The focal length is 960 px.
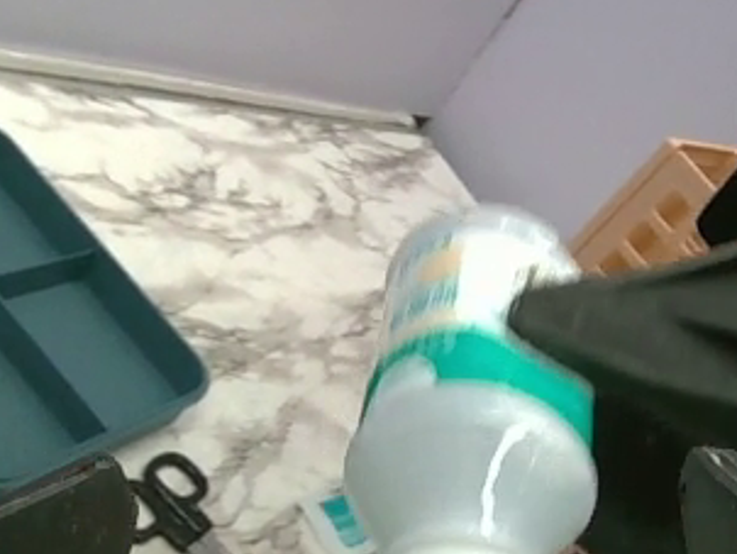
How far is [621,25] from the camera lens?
890mm

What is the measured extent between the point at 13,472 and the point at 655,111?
0.644 m

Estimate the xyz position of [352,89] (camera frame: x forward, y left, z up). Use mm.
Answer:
(928, 13, 177)

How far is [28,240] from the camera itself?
563 mm

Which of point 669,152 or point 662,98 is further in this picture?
point 662,98

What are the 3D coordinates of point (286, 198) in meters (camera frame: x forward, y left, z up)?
(0.753, 0.061, 0.059)

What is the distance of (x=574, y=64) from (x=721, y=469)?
0.842 metres

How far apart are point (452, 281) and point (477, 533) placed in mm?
55

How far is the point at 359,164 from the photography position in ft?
2.827

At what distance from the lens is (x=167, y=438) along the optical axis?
51.9cm

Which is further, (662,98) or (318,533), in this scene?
(662,98)

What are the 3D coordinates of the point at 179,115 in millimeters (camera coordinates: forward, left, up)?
(748, 141, 120)

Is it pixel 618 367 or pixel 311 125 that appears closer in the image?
pixel 618 367

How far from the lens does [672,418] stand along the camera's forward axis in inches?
7.22

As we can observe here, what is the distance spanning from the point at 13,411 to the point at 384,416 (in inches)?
13.90

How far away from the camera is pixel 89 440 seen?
17.80 inches

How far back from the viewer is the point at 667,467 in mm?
216

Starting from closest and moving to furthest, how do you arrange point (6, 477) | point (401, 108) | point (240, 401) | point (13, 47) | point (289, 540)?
point (6, 477)
point (289, 540)
point (240, 401)
point (13, 47)
point (401, 108)

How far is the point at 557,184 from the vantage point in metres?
0.942

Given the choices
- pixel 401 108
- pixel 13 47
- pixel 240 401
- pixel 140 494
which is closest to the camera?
pixel 140 494

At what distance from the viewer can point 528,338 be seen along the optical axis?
0.180 m

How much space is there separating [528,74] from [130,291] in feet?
1.790

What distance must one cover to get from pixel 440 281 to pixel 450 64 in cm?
82.3
